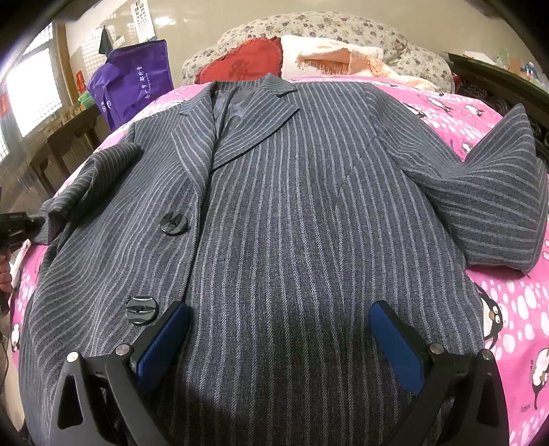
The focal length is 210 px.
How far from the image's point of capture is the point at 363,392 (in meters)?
0.073

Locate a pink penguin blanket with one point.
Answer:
[507, 308]

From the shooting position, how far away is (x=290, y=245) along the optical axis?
123 millimetres

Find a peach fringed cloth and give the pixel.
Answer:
[343, 58]

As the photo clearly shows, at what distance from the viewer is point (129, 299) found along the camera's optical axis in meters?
0.105

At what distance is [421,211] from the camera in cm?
12.3

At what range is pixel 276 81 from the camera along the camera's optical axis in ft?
0.825

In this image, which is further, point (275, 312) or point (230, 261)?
point (230, 261)

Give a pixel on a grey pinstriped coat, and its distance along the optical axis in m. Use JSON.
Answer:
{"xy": [292, 205], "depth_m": 0.143}

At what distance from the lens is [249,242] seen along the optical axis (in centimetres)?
12.8

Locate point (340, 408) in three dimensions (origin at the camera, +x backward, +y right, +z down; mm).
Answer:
(-69, 28, 74)

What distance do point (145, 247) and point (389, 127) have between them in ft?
0.803

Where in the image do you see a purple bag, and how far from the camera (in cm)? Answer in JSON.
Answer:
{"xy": [134, 85], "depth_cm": 44.4}

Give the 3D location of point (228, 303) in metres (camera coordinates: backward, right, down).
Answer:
(-0.105, -0.025, 0.032)

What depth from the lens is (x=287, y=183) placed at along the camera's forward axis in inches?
6.26

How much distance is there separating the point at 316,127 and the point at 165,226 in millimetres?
177

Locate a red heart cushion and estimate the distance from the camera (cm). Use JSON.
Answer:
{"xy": [240, 65], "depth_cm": 62.3}

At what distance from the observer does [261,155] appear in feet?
0.634

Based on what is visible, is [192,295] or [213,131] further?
[213,131]

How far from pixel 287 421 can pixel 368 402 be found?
38 millimetres

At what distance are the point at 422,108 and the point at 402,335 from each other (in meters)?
0.329

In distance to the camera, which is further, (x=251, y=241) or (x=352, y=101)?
(x=352, y=101)
